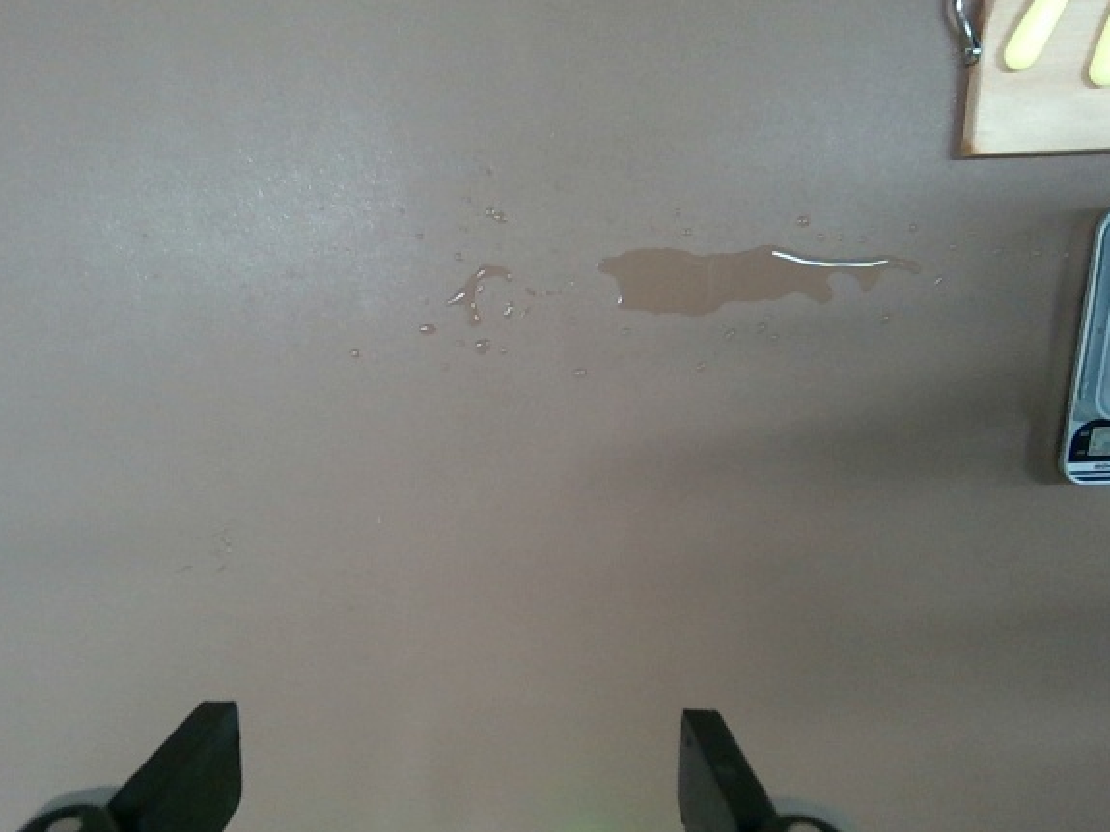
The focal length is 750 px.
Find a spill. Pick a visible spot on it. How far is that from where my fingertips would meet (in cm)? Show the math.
Where the fingertips would meet: pixel (461, 750), depth ≈ 16.4 cm
Spill: pixel (734, 280), depth ≈ 54.7 cm
Ahead = object depth - fingertip depth = 54.7 - 16.4 = 38.3 cm
Right of the fingertips ≈ 17.6 cm
Down from the fingertips ≈ -19.9 cm
Distance = sqrt(ahead^2 + right^2 + down^2) = sqrt(38.3^2 + 17.6^2 + (-19.9)^2) = 46.6 cm
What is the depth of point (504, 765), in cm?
66.3
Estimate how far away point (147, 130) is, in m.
0.53
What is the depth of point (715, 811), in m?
0.12
